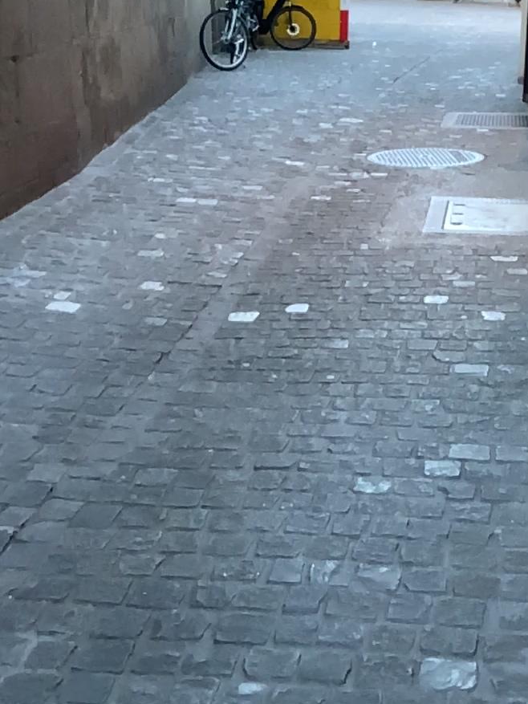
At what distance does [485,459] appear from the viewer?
320cm

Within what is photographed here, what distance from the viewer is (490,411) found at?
3.50m

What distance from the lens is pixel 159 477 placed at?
125 inches

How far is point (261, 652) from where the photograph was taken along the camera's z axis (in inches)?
95.4

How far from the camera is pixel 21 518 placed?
9.77ft

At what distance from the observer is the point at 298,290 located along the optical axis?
183 inches

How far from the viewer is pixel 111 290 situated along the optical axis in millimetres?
4672

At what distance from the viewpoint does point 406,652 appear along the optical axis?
2397 mm
